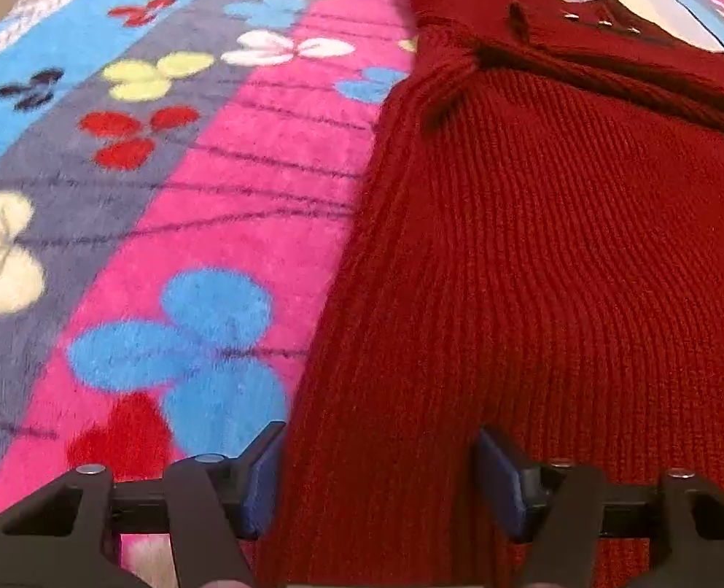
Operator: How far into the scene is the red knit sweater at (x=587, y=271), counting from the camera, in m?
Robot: Roughly 0.213 m from the viewpoint.
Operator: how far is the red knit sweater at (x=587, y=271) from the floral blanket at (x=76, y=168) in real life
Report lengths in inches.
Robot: Estimated: 9.1 in.
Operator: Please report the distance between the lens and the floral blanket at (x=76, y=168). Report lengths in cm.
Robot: I'd estimate 22.4 cm.
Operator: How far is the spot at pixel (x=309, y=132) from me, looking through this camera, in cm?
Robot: I'd estimate 26.4 cm.
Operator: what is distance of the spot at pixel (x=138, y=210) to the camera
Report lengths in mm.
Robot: That's 211 mm.
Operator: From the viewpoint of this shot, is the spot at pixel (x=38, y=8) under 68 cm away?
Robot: yes
